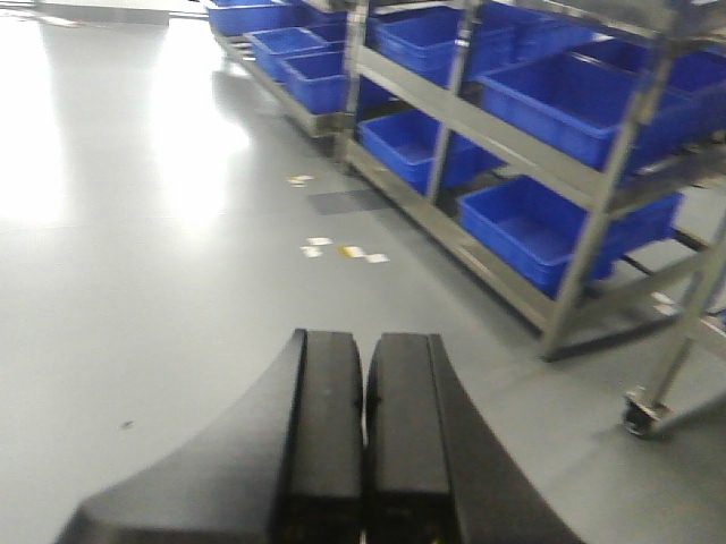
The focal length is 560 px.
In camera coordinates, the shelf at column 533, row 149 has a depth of 4.9 ft.
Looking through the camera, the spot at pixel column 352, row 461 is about 0.3 ft away.
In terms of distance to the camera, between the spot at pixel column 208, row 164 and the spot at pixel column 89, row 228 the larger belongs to the spot at pixel column 208, row 164.
